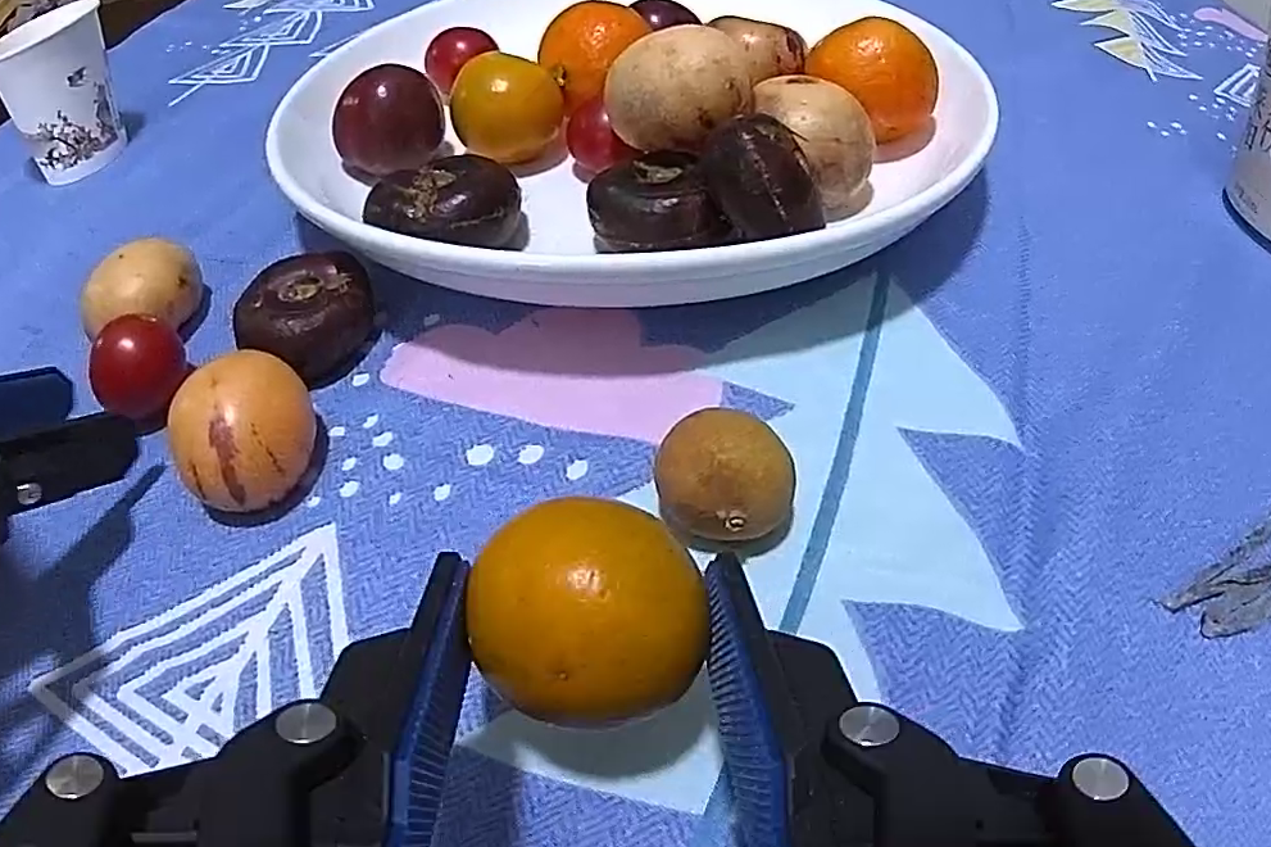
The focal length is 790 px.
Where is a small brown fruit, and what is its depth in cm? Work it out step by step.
Location: (725, 471)
Edge pixels: (653, 480), (797, 480)
Apparent size = 797 - 653 = 144 px
Physical size ≈ 2.9 cm
Distance from the camera = focal length · physical size / apparent size = 790 · 2.9 / 144 = 15.9 cm
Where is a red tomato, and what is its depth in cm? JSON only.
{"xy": [135, 366], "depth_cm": 19.3}
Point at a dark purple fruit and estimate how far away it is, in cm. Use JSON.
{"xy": [305, 298], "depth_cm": 20.6}
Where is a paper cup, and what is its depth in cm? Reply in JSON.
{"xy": [58, 105], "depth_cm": 31.1}
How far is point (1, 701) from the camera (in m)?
0.141
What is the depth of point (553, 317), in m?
0.219
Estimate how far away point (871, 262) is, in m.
0.224
